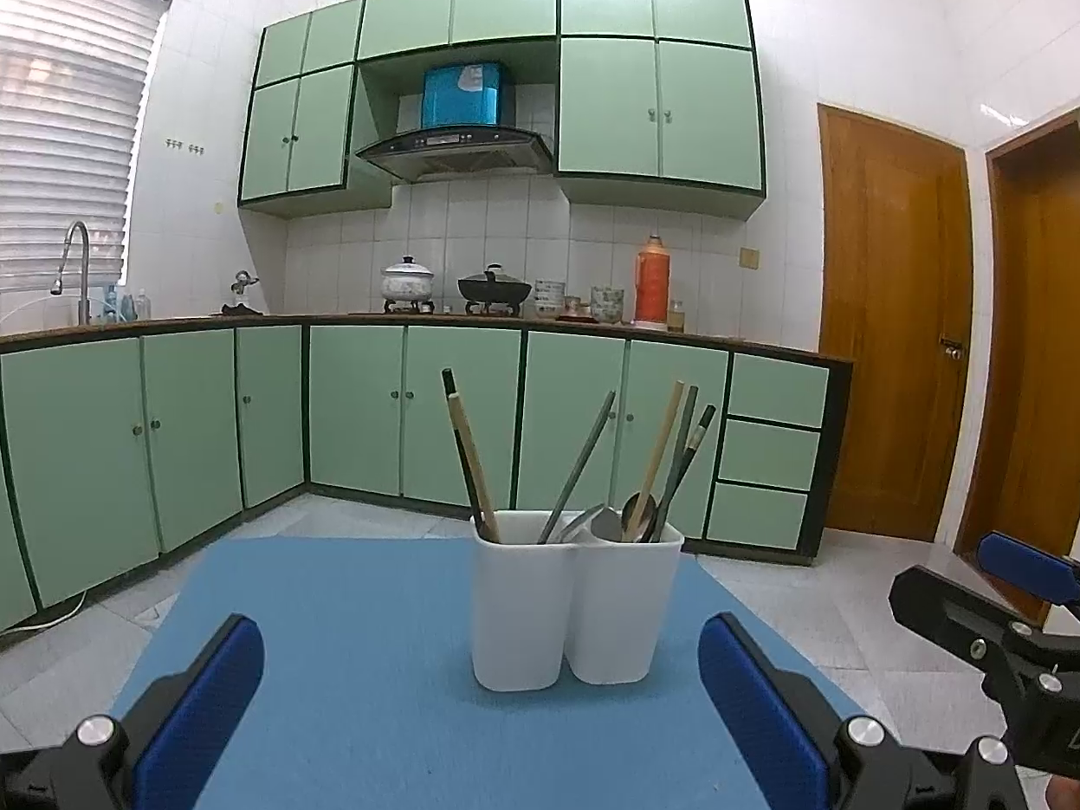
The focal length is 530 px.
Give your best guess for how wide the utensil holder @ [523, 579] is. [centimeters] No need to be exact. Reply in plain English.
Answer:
Width-wise, the utensil holder @ [523, 579] comes in at 7 cm.
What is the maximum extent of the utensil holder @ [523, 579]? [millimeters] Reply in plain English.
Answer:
The length of the utensil holder @ [523, 579] is about 137 mm.
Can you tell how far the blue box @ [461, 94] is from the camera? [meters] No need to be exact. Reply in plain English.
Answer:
The blue box @ [461, 94] lies at roughly 1.91 m from the camera.
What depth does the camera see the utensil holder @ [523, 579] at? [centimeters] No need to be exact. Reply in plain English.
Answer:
The z-distance from the camera to the utensil holder @ [523, 579] is 35 cm.
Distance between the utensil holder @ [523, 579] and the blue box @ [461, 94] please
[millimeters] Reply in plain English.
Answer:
The straight-line distance between the utensil holder @ [523, 579] and the blue box @ [461, 94] is 2339 mm.
